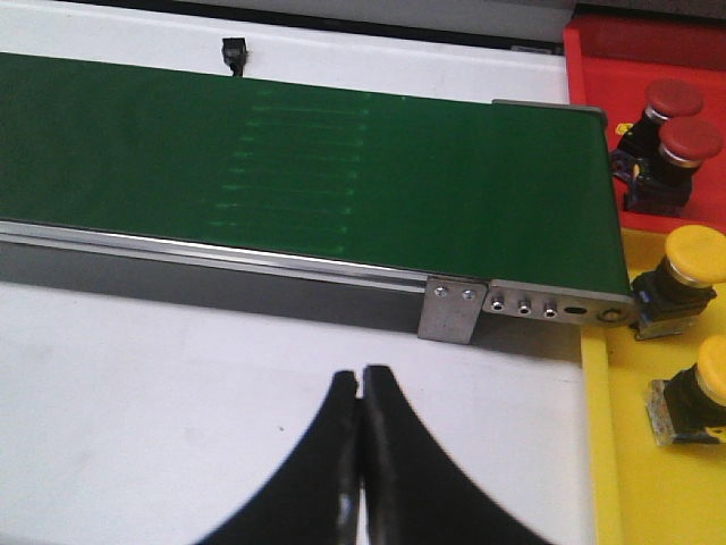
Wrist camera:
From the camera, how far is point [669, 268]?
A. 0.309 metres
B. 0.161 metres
A. 0.309 metres
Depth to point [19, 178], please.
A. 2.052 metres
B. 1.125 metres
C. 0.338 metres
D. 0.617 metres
C. 0.338 metres
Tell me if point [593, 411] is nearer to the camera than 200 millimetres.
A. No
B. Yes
A. No
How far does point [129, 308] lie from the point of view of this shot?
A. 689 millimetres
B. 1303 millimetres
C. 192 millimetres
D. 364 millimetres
D. 364 millimetres
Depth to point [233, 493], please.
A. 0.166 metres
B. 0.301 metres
B. 0.301 metres
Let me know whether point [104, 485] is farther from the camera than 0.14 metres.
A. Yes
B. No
A. Yes
